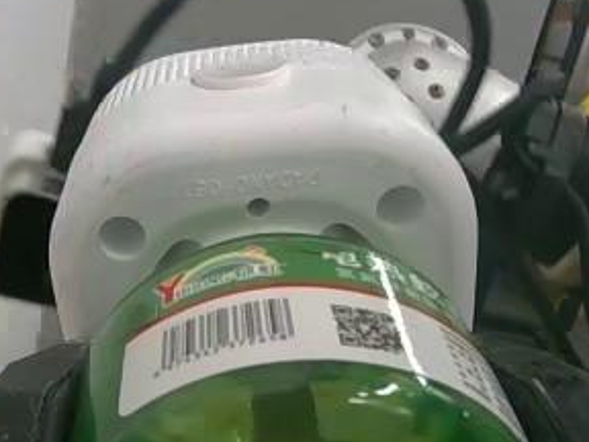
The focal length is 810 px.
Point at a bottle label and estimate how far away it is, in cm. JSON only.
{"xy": [279, 299], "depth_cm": 6.9}
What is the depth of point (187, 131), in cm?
10.0
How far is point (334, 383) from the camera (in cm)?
6.2
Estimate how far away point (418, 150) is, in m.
0.098
